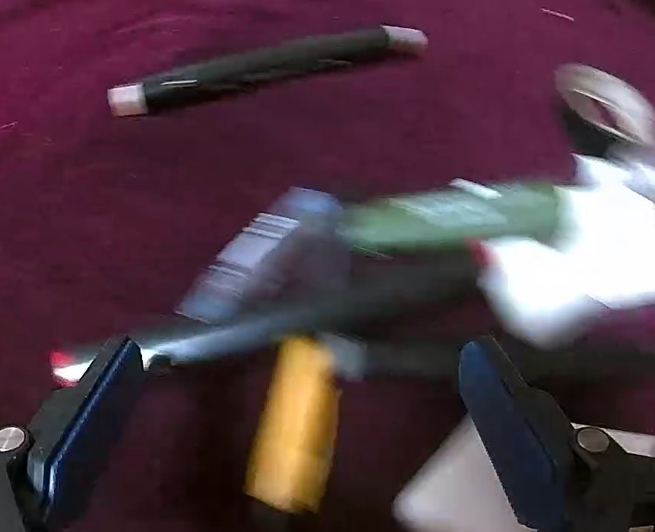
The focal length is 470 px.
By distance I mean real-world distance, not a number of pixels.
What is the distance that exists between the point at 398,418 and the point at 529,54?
20.7 cm

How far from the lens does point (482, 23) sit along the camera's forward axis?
236 millimetres

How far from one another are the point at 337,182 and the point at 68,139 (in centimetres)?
12.5

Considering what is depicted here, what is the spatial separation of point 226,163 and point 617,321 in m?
0.169

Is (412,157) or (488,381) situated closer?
(488,381)

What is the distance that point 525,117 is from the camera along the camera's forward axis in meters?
0.202

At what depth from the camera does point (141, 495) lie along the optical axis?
0.124 meters

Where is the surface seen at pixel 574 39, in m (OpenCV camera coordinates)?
(0.158, -0.136, 0.237)

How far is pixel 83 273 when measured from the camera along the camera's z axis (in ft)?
0.512

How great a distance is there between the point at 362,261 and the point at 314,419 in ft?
0.185

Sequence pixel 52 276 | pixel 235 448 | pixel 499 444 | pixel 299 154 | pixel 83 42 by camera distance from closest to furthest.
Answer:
1. pixel 499 444
2. pixel 235 448
3. pixel 52 276
4. pixel 299 154
5. pixel 83 42

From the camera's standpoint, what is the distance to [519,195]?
0.148 meters

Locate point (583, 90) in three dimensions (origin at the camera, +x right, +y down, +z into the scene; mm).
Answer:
(128, -82, 193)

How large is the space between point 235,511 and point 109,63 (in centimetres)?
21.5

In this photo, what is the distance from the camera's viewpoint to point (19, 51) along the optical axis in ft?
0.701

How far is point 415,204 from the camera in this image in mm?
158

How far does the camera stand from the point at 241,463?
0.433 feet

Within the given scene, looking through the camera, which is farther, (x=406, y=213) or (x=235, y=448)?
(x=406, y=213)

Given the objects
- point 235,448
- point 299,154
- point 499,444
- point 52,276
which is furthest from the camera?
point 299,154

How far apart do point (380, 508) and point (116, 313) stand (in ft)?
0.354

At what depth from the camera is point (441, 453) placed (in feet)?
0.446

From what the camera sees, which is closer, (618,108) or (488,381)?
(488,381)

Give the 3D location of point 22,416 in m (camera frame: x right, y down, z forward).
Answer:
(-0.103, 0.055, 0.130)
